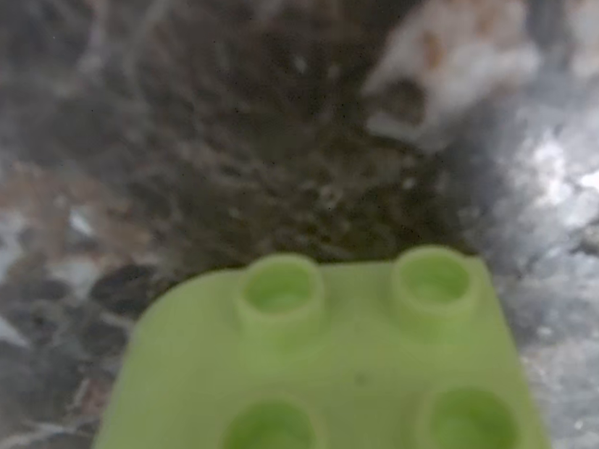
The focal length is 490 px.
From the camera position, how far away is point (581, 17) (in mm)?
42

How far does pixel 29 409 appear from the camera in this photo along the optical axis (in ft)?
0.256

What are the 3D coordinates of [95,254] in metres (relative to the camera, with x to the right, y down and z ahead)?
(-0.023, 0.003, 0.060)

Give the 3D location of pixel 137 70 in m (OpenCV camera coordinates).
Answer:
(-0.014, -0.013, 0.047)

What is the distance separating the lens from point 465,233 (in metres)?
0.056

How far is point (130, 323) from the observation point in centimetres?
6.7

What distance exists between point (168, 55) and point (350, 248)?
0.027m

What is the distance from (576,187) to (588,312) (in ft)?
0.069

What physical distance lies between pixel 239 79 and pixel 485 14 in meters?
0.023

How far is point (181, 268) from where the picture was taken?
61 millimetres

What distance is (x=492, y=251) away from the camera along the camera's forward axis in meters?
0.057

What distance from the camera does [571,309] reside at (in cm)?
6.2

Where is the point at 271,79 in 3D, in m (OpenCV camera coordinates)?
(-0.002, -0.013, 0.047)

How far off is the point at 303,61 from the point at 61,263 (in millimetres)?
37

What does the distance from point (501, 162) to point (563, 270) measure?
1.9cm

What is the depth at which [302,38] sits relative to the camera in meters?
0.045

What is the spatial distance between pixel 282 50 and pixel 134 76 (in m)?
0.014

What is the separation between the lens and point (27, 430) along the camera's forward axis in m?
0.081
